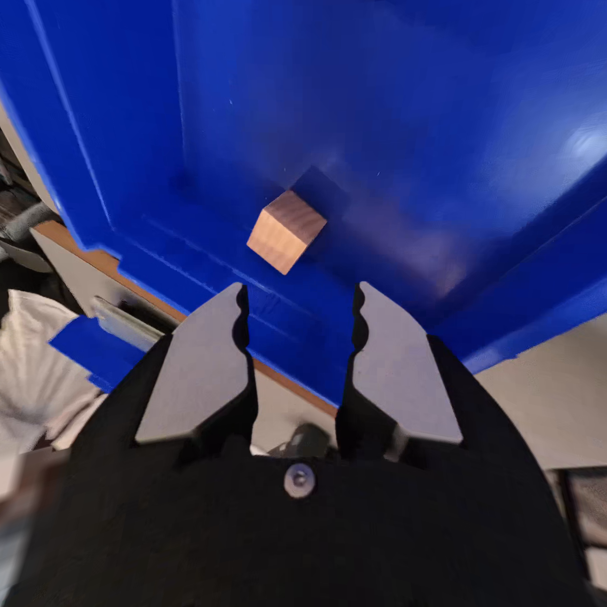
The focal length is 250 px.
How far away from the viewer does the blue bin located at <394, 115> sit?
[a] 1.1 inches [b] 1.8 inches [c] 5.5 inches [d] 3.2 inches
[c]
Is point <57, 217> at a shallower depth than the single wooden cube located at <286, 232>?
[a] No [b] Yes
[a]
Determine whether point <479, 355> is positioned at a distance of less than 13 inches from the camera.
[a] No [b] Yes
[b]
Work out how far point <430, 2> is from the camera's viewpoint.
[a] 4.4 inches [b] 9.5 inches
[a]
